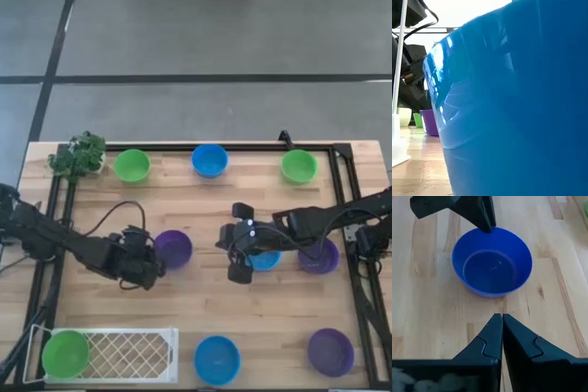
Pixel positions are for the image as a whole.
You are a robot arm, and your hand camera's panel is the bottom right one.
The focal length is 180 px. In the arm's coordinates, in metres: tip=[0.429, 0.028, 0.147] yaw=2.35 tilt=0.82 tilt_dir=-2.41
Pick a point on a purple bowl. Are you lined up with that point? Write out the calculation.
Purple bowl: pixel (492, 261)
Going straight down, the gripper lands at: (490, 354)
Gap right in the picture: about 0.003 m
Gap up in the picture: about 0.153 m
Picture right, in the arm's axes = (cos(yaw), sin(yaw)) = (cos(2.35), sin(2.35)) = (-0.703, 0.711)
Picture up, in the arm's axes = (-sin(yaw), cos(yaw)) = (-0.711, -0.703)
Move = gap right * picture right + gap up * picture up = 0.003 * (-0.703, 0.711) + 0.153 * (-0.711, -0.703) = (-0.111, -0.105) m
New position = tip + move = (0.429, 0.028) + (-0.111, -0.105) = (0.318, -0.077) m
Distance to move = sqrt((-0.111)^2 + (-0.105)^2) = 0.153 m
Lined up (within 0.02 m)? 0.153 >= 0.02, so no
